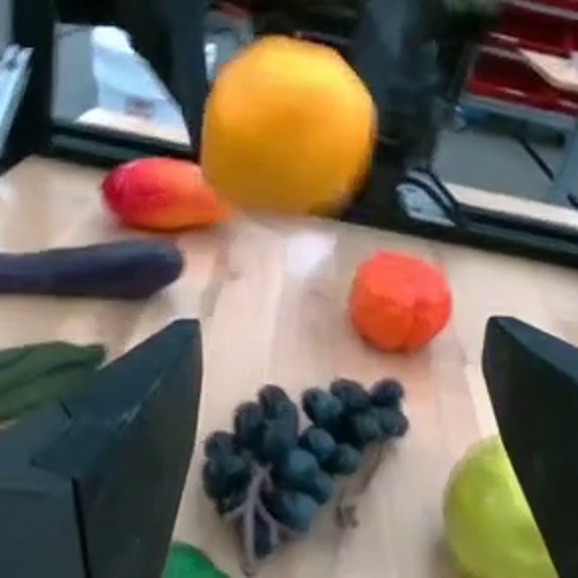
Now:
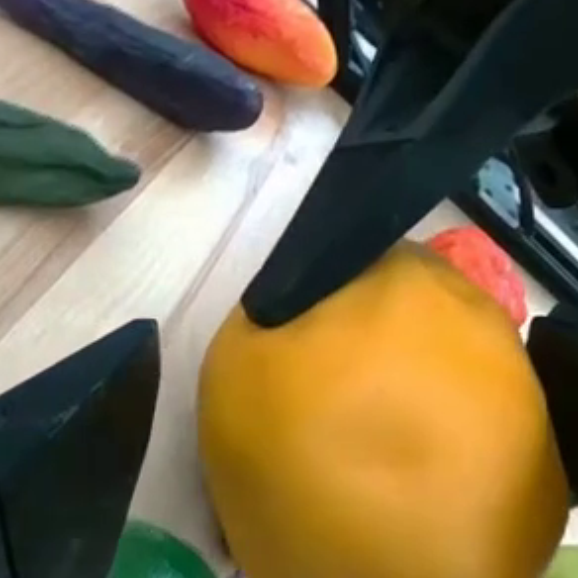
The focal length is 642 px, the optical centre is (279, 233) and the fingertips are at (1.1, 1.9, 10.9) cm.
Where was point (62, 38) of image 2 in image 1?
[30, 286]
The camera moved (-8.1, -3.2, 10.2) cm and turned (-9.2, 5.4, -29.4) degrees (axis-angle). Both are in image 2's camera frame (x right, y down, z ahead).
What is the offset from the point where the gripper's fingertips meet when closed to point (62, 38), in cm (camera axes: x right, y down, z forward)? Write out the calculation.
Same point in image 1: (30, 286)
Lens distortion: small
Corrected for the turn = (30, 286) rotated by (9.2, -5.4, 29.4) degrees = (-11, 34)
Disparity in x = -11 - 62 = -73 px
Pixels from centre = -11 - 279 = -290 px
Depth = (focal length · move right - pixels from centre · move ahead) / disparity = (642 · (-8.1) - (-290) · 10.2) / (-73) = (-5200.2 - (-2958)) / (-73) = -2242.2 / (-73) = 30.7 cm
Right of the camera = (x - centre x) · depth / focal length = (62 - 279) · 30.7 / 642 = -10.4 cm
Down from the camera = (y - centre y) · depth / focal length = (38 - 233) · 30.7 / 642 = -9.3 cm
Offset = (right, down, depth) - fingertips = (-10.4, -9.3, 30.7) - (1.1, 1.9, 10.9) = (-11.5, -11.2, 19.8) cm
Is that point where the fingertips would close? no
